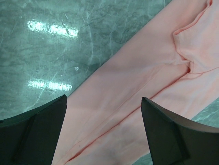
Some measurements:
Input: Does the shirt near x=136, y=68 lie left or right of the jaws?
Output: right
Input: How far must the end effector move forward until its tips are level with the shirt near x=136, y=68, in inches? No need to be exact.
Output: 4
